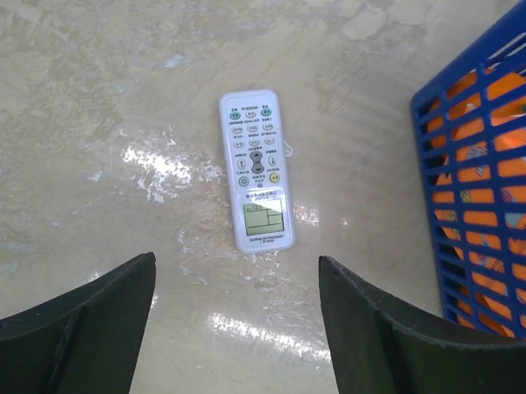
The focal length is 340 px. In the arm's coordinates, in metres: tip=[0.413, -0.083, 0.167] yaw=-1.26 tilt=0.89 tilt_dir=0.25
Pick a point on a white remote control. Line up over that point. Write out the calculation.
White remote control: pixel (250, 113)
Going straight down, the gripper lands at: (229, 244)
Error right in the image ≈ 0.015 m
Error up in the image ≈ 0.105 m
Image right, in the arm's axes = (cos(yaw), sin(yaw)) = (cos(-1.26), sin(-1.26)) = (0.306, -0.952)
Image up, in the arm's axes = (-sin(yaw), cos(yaw)) = (0.952, 0.306)
Move = error right × image right + error up × image up = 0.015 × (0.306, -0.952) + 0.105 × (0.952, 0.306) = (0.105, 0.018) m
Goal = tip + move = (0.413, -0.083) + (0.105, 0.018) = (0.518, -0.065) m
Length of the move = √(0.105² + 0.018²) = 0.107 m
Lined up already (within 0.02 m)? 0.107 ≥ 0.02, so no
